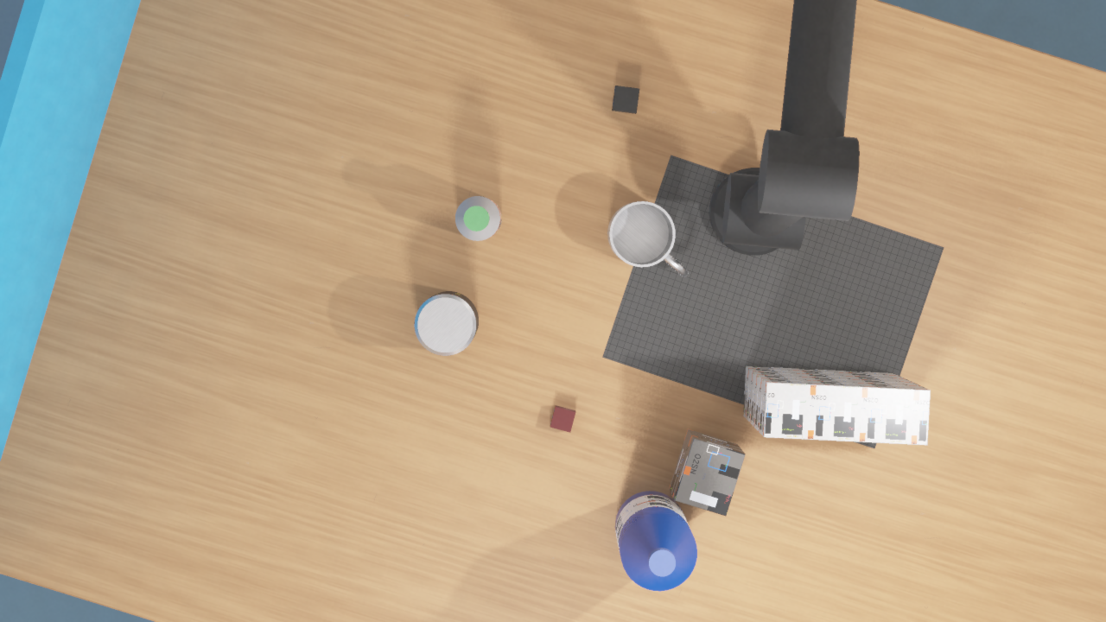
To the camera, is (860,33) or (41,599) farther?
(41,599)

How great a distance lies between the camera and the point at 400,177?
2906 mm

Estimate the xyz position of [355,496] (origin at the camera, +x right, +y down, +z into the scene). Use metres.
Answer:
(-0.245, 0.230, 2.922)

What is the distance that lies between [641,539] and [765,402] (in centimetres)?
21.1

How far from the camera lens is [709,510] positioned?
2.801 m

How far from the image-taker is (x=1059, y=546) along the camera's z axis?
9.601 ft

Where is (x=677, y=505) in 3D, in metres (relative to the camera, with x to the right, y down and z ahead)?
(0.153, 0.239, 2.887)

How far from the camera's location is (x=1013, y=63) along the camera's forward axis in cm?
290.1

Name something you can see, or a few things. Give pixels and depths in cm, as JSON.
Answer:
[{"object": "bottle", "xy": [655, 541], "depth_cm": 264.7}, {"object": "box", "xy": [707, 472], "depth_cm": 279.9}]

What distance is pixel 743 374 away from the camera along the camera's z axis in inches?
114.82

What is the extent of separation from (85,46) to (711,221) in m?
0.779

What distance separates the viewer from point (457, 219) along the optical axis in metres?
2.798

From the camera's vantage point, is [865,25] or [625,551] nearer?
[625,551]

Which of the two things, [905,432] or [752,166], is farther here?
[752,166]

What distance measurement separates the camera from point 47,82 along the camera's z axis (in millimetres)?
2537

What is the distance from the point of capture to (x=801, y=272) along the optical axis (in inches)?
114.61

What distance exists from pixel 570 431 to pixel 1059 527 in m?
0.622

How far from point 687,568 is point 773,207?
1.804 feet
